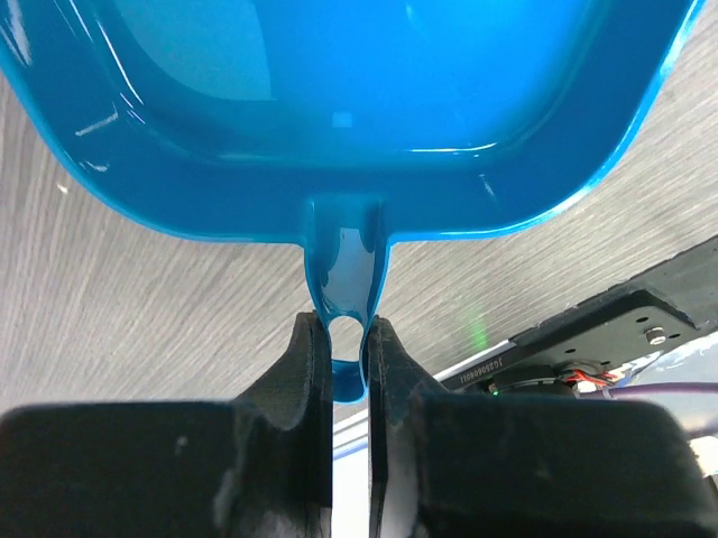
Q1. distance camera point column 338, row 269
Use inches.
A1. 4.7 inches

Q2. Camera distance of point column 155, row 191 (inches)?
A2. 4.1 inches

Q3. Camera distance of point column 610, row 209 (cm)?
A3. 15.9 centimetres

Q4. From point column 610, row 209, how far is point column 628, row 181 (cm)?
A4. 1.4 centimetres

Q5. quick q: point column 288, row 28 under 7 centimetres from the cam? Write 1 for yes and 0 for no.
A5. 0

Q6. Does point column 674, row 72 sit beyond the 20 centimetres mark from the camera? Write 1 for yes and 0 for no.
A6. 0

